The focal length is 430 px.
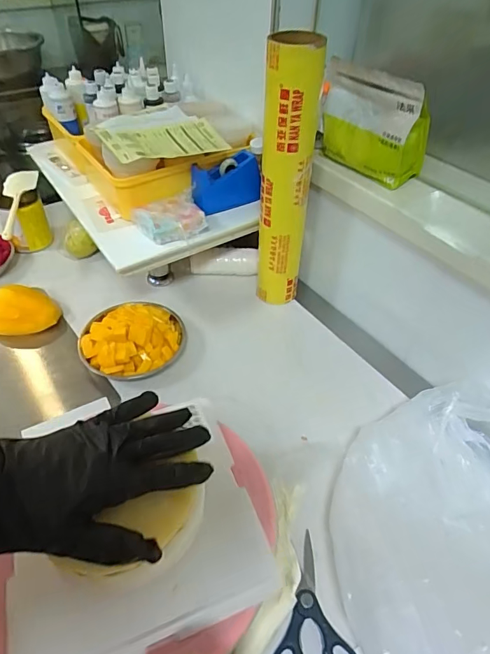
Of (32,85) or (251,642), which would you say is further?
(32,85)

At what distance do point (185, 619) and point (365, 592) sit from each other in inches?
7.73

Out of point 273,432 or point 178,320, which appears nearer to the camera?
point 273,432

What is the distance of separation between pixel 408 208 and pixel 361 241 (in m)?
0.193

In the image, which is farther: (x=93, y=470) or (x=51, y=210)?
(x=51, y=210)

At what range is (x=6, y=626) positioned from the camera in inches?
15.06

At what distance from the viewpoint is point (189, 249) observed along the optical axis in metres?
0.806

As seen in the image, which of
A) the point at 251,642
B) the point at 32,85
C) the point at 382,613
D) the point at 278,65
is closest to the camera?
the point at 382,613

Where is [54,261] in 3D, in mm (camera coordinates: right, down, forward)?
(-448, -155, 1008)

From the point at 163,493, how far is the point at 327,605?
0.979 ft

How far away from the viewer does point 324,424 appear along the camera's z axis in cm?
69.5

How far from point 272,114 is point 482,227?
0.352 meters

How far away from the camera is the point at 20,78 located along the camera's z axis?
172.3 cm

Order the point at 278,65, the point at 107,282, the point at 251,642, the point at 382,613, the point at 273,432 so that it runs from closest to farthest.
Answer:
the point at 382,613 < the point at 251,642 < the point at 278,65 < the point at 273,432 < the point at 107,282

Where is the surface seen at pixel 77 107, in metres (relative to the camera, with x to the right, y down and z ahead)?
(-0.390, -0.512, 1.003)

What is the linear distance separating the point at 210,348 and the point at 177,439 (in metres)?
0.402

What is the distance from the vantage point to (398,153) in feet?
2.148

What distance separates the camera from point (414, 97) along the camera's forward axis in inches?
24.18

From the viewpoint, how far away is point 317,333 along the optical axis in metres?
0.812

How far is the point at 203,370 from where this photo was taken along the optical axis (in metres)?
0.767

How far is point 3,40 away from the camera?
226.0 centimetres

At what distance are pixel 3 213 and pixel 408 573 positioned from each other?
1002 millimetres

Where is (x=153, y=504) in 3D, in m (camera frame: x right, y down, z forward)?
(-0.080, 0.156, 0.377)
